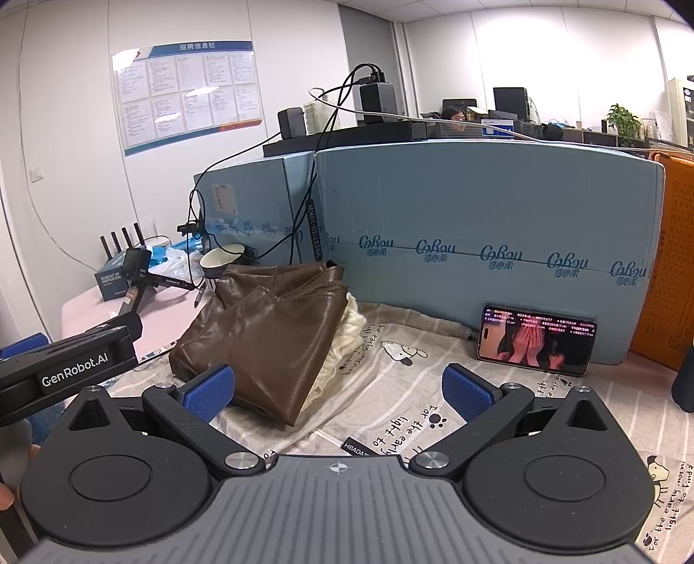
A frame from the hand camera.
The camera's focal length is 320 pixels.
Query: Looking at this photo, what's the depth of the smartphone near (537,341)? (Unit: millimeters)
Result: ~346 mm
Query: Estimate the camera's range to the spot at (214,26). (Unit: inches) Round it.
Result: ~66 in
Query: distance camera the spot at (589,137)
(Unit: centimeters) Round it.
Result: ~215 cm
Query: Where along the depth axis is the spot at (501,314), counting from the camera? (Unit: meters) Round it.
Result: ~0.37 m
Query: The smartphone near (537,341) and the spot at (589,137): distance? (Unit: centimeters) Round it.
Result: ~321 cm
